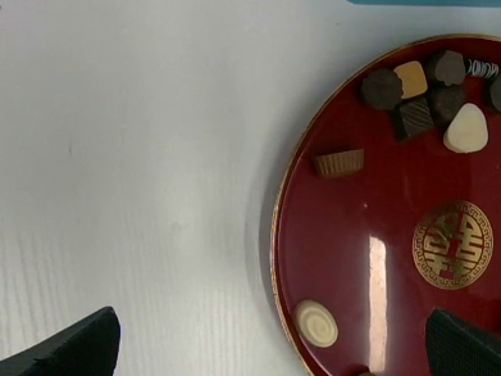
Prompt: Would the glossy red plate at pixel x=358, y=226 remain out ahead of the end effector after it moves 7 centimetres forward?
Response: Yep.

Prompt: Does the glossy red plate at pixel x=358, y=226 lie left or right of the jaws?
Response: Right.

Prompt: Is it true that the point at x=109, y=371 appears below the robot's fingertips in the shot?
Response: Yep.

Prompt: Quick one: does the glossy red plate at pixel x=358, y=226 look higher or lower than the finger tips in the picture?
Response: Higher.

